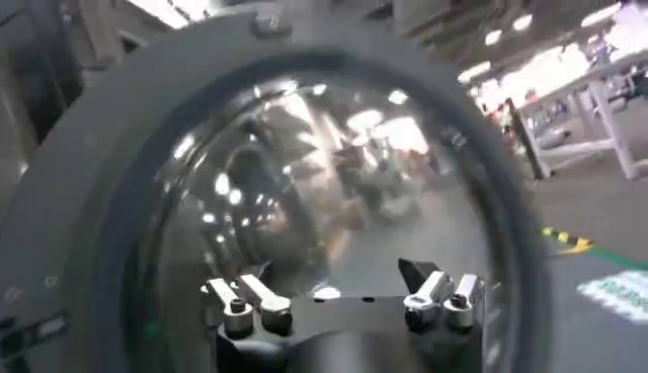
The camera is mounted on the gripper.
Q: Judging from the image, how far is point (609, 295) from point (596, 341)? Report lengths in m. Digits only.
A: 0.277
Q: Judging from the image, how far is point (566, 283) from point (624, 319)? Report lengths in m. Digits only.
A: 0.356
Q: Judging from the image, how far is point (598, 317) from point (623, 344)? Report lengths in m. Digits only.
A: 0.155
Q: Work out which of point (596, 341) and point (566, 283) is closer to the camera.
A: point (596, 341)
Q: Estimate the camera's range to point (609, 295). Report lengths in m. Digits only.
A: 1.097
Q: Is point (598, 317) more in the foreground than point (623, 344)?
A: no
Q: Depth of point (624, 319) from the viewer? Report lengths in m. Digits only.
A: 0.948
